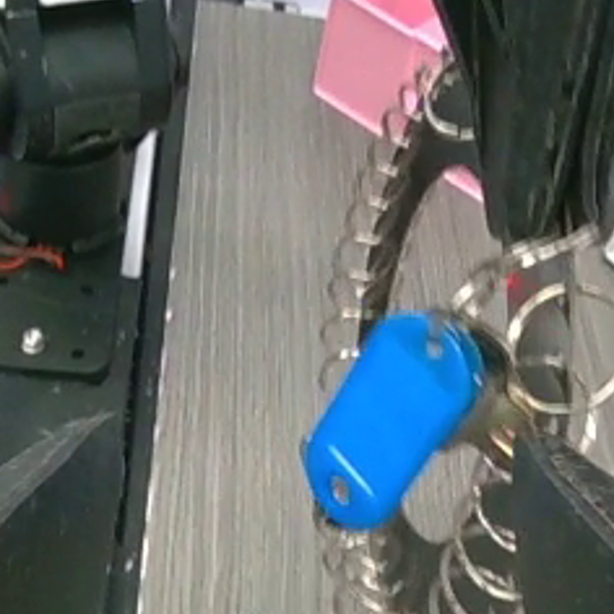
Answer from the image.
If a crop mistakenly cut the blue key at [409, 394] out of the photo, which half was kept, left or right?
left
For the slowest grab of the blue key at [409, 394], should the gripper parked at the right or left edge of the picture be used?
left
